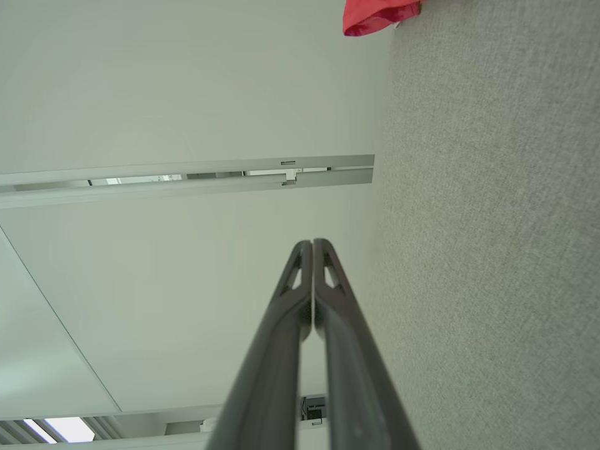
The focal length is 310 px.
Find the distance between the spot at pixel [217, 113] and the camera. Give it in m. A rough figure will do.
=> 0.70
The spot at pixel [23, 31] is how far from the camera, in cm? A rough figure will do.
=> 59
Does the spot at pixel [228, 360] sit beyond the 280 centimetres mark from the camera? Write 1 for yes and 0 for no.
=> 0
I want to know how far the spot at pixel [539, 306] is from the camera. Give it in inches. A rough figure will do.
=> 6
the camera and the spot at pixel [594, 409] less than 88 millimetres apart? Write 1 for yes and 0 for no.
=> 0
